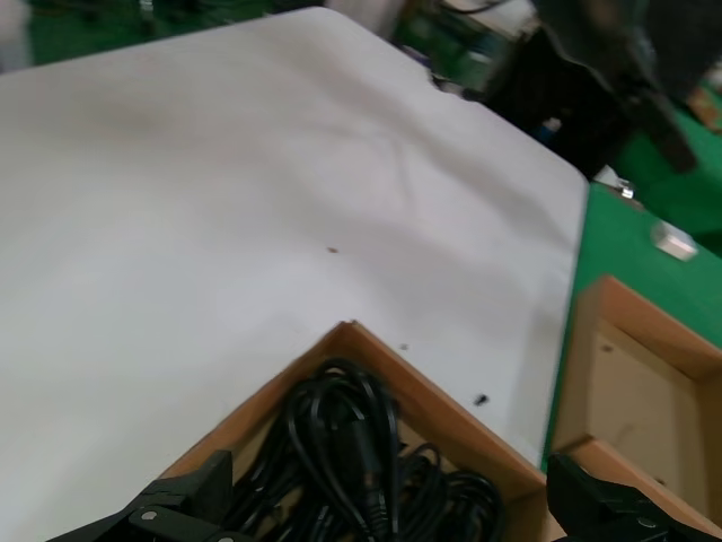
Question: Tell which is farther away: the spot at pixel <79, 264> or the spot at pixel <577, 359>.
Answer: the spot at pixel <577, 359>

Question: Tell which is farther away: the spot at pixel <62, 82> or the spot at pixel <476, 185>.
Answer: the spot at pixel <476, 185>

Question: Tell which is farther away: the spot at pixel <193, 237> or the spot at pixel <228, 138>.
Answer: the spot at pixel <228, 138>

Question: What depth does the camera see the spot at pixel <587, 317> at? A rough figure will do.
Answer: 48 cm

